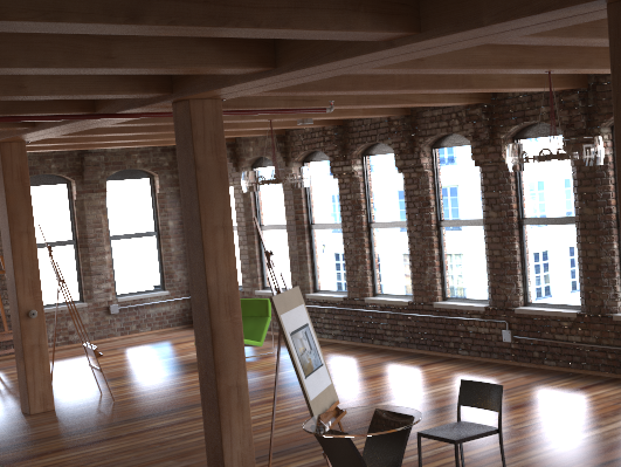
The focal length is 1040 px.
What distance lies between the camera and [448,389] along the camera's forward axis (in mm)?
11194

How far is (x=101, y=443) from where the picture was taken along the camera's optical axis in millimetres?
10257

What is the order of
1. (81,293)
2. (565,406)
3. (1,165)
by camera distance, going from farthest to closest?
(81,293) > (1,165) > (565,406)

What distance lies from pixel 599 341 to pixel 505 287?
1.49 m

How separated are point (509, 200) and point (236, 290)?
4.80 meters

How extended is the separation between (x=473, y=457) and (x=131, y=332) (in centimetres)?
1046

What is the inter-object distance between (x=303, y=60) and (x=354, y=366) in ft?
23.0

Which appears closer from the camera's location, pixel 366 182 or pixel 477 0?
pixel 477 0

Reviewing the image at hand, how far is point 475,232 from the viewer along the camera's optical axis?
12.8 metres

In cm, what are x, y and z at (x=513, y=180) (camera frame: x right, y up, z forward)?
(240, 62, 1212)

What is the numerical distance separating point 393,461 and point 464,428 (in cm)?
64

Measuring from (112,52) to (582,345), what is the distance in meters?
6.92

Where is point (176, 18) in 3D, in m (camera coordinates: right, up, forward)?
(-0.61, 0.99, 4.86)

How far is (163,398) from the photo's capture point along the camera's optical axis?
1221cm

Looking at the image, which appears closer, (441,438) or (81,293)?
(441,438)

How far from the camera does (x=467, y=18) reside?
540 centimetres

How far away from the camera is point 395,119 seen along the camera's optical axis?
1328cm

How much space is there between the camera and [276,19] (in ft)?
17.0

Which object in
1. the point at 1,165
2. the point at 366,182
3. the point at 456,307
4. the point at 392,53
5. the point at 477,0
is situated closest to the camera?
the point at 477,0

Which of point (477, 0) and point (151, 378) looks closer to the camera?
point (477, 0)

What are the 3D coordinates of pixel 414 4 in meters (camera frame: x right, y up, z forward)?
(0.57, 1.25, 5.67)

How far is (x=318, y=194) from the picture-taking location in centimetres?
1556

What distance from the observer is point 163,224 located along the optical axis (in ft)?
60.2
